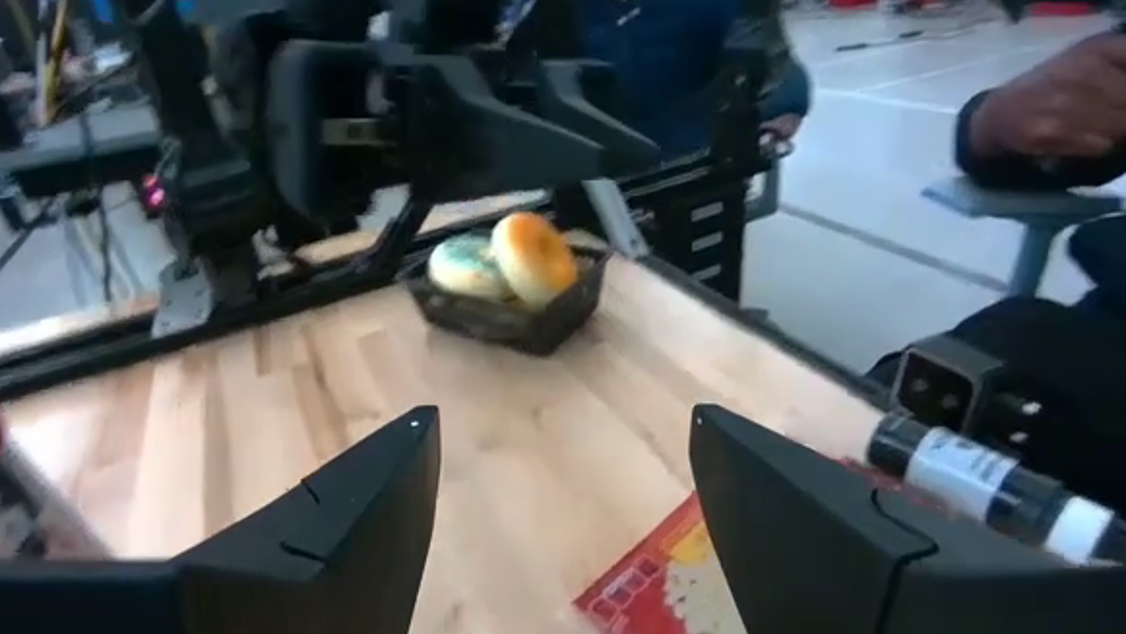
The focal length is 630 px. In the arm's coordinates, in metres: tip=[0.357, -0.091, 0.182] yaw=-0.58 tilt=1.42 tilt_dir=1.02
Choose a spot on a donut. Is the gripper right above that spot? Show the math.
Donut: at (533, 254)
Spot straight below the gripper: below the image
Gap right in the image ≈ -0.013 m
Gap up in the image ≈ 0.354 m
Image right, in the arm's axes = (cos(yaw), sin(yaw)) = (cos(-0.58), sin(-0.58)) = (0.836, -0.548)
Image up, in the arm's axes = (-sin(yaw), cos(yaw)) = (0.548, 0.836)
Move = gap right · image right + gap up · image up = -0.013 · (0.836, -0.548) + 0.354 · (0.548, 0.836) = (0.183, 0.303) m
Goal = tip + move = (0.357, -0.091) + (0.183, 0.303) = (0.540, 0.212) m
Length of the move = √(0.183² + 0.303²) = 0.354 m
Lined up (within 0.02 m)? 0.354 ≥ 0.02, so no
